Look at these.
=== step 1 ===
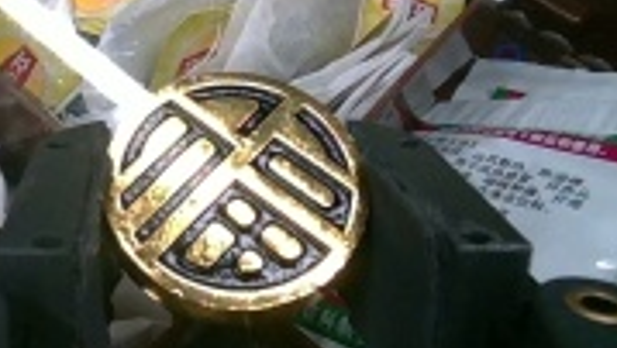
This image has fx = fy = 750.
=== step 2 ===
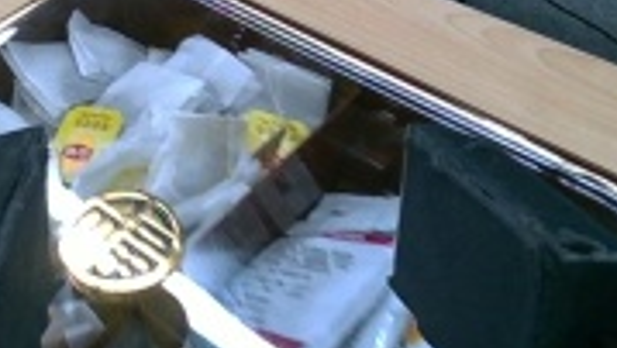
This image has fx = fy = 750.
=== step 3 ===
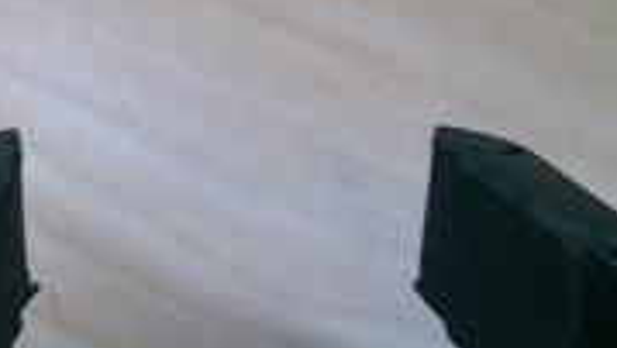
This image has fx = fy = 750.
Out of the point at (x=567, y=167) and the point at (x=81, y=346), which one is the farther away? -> the point at (x=567, y=167)
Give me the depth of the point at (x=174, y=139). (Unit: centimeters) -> roughly 14.9 cm
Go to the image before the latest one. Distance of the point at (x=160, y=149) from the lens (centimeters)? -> roughly 25.7 cm
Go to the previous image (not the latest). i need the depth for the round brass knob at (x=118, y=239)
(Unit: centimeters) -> roughly 19.3 cm
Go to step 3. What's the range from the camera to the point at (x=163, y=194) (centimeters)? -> roughly 14.3 cm
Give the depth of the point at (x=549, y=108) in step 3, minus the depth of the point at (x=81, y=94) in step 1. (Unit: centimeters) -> 2.5 cm
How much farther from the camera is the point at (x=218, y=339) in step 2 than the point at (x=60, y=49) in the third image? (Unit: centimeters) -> 5.7 cm
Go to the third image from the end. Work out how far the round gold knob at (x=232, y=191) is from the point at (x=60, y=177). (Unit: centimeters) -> roughly 2.0 cm
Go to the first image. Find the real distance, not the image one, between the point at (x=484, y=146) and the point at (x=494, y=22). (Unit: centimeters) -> roughly 4.5 cm
